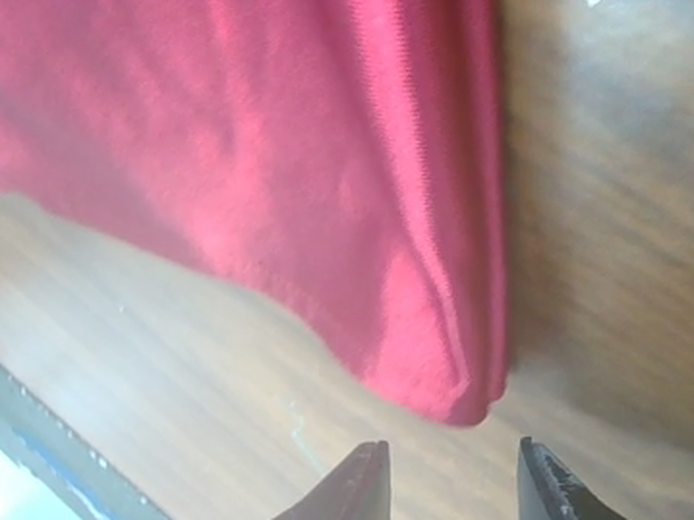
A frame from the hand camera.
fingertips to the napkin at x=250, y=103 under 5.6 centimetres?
no
